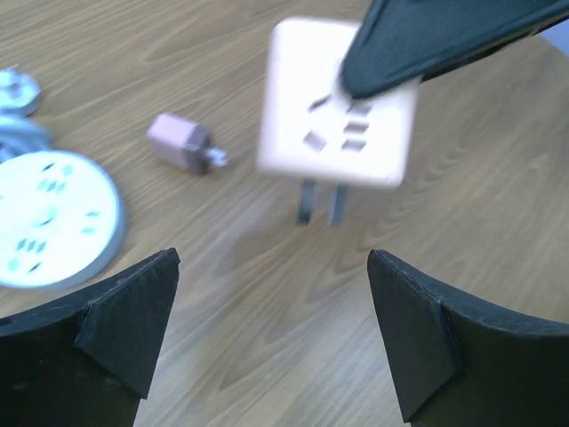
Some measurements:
1. What's the real length of the pink plug, longest dimension (centimetres)?
Approx. 6.5 centimetres.
2. Please compute the straight-line distance between the pink plug located at (180, 140) and the round white socket hub located at (62, 213). (in centimetres)
Approx. 10.0 centimetres.
